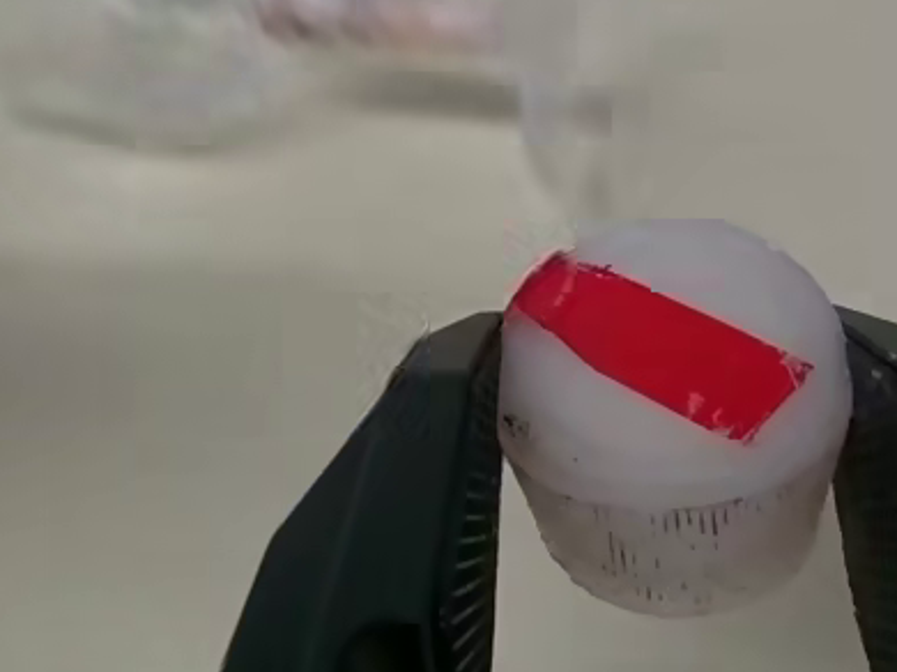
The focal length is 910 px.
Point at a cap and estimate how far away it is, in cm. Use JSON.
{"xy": [670, 406], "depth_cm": 7.6}
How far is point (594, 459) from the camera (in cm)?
7.7
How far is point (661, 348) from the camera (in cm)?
7.8
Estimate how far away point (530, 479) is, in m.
0.083
